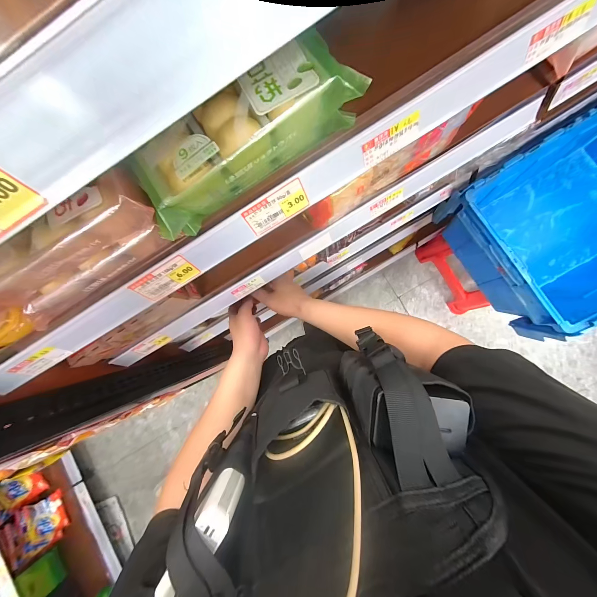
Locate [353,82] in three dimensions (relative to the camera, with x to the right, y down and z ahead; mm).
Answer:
(39, -155, 185)

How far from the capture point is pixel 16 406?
34.4 cm

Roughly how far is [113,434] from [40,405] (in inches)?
64.01

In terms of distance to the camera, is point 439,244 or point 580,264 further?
point 439,244

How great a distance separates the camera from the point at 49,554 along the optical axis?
1376mm

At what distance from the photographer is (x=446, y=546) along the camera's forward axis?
144mm

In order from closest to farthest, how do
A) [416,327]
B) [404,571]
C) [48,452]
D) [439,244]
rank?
1. [404,571]
2. [416,327]
3. [48,452]
4. [439,244]

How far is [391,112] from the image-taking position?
24.6cm

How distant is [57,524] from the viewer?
1398mm

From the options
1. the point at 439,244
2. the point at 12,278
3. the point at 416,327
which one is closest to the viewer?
the point at 12,278

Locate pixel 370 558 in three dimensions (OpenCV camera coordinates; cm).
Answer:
(4.2, 15.3, 15.2)

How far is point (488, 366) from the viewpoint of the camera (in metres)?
0.255

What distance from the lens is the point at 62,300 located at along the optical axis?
260mm

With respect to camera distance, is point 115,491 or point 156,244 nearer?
point 156,244

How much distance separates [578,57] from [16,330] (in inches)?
31.55

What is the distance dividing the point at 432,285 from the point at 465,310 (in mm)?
196

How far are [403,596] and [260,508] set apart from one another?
0.117 m

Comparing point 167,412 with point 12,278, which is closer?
point 12,278

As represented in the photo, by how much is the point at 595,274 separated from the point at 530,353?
0.711 metres

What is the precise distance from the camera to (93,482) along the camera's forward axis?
154.9 cm

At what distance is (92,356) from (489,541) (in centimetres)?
52.9

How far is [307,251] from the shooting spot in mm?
471

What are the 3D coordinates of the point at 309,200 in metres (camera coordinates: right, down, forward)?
(0.012, -0.108, 0.284)
